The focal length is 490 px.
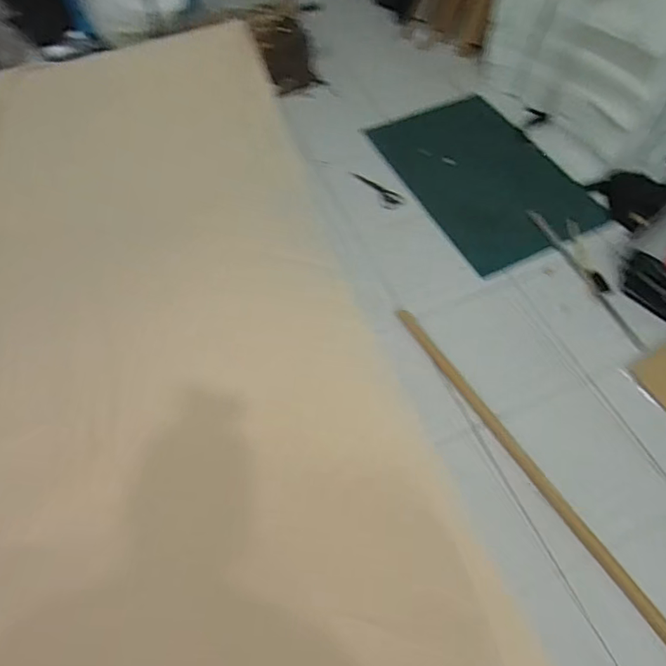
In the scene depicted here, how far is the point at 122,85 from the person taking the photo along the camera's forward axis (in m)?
1.835

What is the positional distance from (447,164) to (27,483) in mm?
1741

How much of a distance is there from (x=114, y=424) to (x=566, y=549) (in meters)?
1.256

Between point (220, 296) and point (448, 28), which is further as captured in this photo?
point (448, 28)

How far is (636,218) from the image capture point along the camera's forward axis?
1.695 meters

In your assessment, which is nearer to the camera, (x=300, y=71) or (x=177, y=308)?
(x=177, y=308)

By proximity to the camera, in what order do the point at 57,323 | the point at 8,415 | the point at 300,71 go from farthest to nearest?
the point at 300,71 > the point at 57,323 > the point at 8,415

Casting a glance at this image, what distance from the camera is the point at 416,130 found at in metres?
1.976

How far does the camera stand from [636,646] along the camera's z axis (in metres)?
1.121

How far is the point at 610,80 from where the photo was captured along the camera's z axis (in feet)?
5.395

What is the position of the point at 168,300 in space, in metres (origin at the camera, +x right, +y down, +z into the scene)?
(-0.532, -0.106, 1.571)

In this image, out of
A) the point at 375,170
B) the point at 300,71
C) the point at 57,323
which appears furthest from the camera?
the point at 300,71

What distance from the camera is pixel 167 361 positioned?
4.877 feet

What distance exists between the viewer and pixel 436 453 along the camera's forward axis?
137.9cm

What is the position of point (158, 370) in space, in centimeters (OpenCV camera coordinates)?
(-52.6, 11.2, 146.8)

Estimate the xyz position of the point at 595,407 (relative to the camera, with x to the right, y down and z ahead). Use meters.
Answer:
(0.761, 0.216, 1.408)

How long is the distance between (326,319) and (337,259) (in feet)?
0.781

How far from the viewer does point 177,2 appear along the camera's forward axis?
2.275 meters

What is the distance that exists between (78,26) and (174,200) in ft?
4.050

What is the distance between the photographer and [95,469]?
1.327 m

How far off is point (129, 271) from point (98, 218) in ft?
0.759

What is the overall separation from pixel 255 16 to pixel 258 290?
4.123 feet

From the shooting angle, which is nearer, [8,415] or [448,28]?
[8,415]
